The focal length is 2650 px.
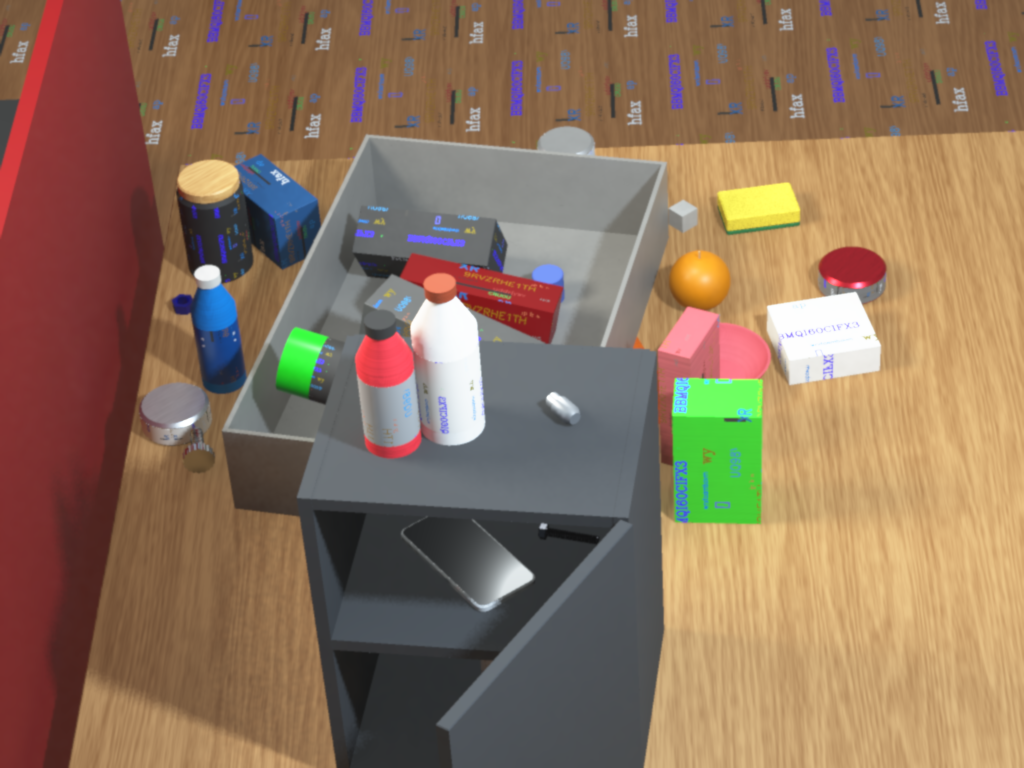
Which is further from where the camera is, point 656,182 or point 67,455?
point 656,182

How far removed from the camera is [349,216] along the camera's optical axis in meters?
3.413

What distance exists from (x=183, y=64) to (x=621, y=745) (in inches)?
120.42

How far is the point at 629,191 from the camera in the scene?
3.418 metres

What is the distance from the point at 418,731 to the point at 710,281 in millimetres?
778

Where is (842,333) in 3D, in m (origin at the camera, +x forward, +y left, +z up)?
(3.222, -0.402, 0.061)

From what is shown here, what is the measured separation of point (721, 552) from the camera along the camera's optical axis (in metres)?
2.998

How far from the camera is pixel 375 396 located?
8.229 feet

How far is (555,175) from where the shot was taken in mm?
3430

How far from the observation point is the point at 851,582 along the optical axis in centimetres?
295.0

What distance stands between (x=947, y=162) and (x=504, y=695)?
145.5 cm

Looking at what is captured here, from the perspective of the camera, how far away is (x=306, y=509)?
8.292ft

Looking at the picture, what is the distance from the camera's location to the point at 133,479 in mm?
3151

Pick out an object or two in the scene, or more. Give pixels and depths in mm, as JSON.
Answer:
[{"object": "box", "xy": [278, 212], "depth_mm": 3408}]

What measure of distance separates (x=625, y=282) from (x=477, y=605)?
663 mm

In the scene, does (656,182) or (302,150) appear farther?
(302,150)

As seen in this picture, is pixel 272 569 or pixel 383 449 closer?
pixel 383 449

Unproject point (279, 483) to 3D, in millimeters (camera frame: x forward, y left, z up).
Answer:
(3057, 268, -115)
